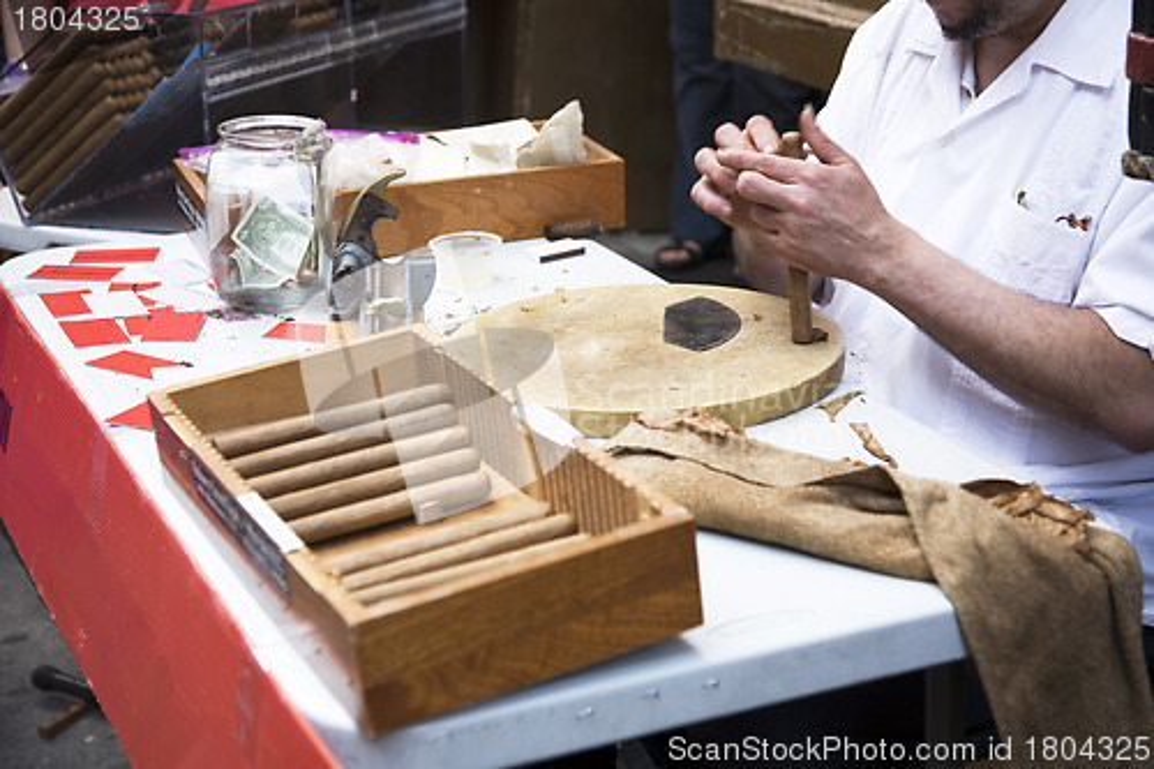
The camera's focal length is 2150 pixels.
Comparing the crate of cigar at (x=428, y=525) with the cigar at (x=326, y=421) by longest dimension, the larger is the crate of cigar.
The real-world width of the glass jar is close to 0.3 ft.
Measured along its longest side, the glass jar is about 0.5 ft.
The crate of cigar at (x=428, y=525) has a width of 0.7 ft.
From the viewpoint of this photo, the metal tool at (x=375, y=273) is 5.5 ft away.
